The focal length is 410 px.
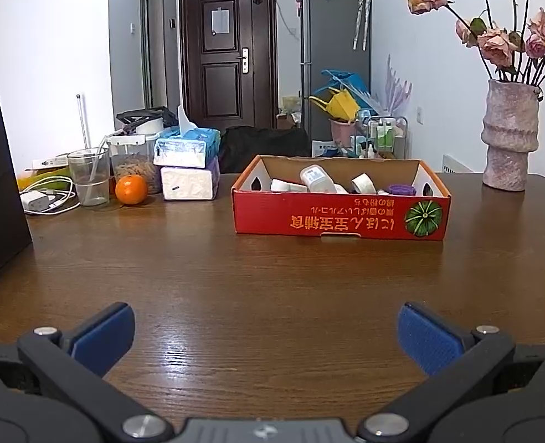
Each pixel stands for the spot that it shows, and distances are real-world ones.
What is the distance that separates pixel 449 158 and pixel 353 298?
1.522 meters

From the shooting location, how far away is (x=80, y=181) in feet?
2.420

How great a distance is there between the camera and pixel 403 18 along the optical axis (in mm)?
2237

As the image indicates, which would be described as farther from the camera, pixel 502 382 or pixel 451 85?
pixel 451 85

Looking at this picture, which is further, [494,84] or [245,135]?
[245,135]

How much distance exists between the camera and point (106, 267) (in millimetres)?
542

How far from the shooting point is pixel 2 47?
2.600 m

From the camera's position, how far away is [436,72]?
1844mm

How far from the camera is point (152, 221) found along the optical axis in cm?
70.2

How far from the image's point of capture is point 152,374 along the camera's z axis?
0.354 metres

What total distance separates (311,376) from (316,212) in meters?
0.301

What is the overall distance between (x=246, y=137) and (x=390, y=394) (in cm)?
191.9

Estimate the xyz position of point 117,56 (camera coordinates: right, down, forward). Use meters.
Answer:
(-1.202, -1.265, 2.865)

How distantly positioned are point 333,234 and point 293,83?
4.556 metres

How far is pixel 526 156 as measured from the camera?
2.629 feet

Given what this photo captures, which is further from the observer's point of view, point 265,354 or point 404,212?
point 404,212

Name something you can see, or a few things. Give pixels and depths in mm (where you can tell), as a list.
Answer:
- red cardboard box (342, 216): 609 mm
- glass (87, 175)

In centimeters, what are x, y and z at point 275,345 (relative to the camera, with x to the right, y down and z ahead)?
(0.3, 12.2, 39.6)
